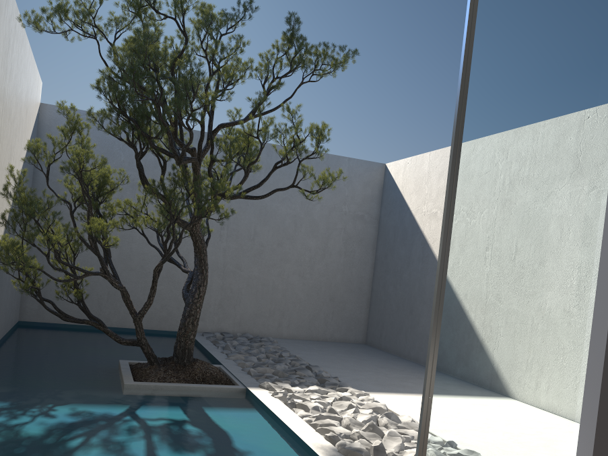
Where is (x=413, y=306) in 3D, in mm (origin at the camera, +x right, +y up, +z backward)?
(1439, -1032, -7825)

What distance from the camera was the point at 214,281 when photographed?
8.24m

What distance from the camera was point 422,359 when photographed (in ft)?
24.4

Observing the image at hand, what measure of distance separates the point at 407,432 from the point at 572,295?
1598mm

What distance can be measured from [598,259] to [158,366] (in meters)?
3.61

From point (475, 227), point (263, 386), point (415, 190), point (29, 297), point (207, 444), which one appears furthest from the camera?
point (415, 190)

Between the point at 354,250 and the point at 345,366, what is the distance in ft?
8.71

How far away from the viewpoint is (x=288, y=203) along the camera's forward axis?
28.3ft

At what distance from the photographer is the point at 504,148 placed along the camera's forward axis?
2814 mm

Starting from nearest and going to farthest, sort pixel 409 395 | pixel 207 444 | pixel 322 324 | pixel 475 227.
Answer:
pixel 475 227 < pixel 207 444 < pixel 409 395 < pixel 322 324

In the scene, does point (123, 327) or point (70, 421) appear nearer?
point (70, 421)

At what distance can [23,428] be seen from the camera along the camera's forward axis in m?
3.39

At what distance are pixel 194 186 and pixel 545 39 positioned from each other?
308 centimetres

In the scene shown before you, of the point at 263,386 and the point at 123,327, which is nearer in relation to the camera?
the point at 263,386

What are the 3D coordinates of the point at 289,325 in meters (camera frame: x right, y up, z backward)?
(-0.22, -1.42, -8.58)

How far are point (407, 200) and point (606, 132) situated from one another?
5363 mm

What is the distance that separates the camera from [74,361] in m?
5.49

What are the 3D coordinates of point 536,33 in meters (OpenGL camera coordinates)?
(1.08, 0.90, -2.88)

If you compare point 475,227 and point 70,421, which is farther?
point 70,421

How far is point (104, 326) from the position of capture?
16.7 ft

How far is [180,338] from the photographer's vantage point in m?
5.11

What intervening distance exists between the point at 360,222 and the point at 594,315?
6101mm

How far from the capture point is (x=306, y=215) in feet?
28.6
